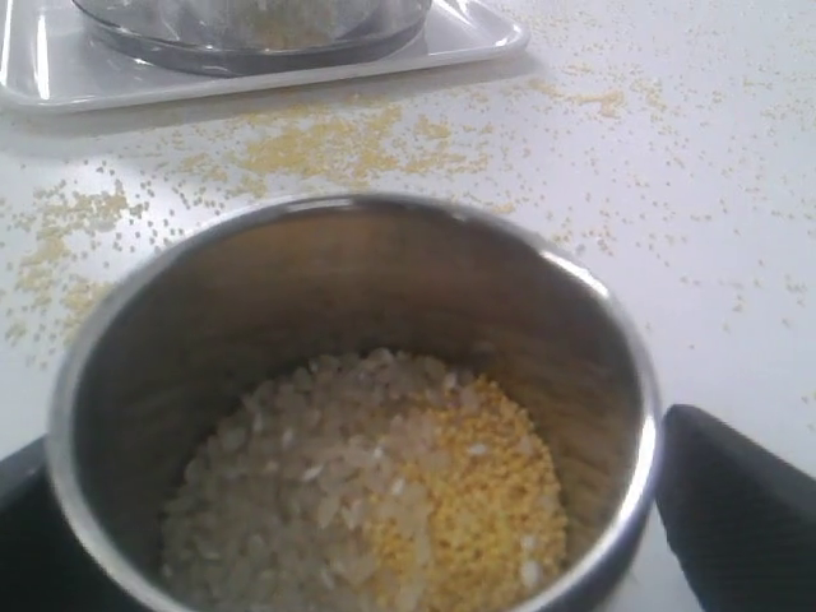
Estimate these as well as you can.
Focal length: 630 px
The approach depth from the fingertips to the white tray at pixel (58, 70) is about 20.8 cm.
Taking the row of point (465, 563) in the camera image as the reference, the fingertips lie above it.
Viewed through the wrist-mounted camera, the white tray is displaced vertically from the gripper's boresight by 6.0 cm up.
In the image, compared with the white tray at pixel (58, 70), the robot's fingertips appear lower.
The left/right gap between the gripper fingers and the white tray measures 15.8 cm to the left.
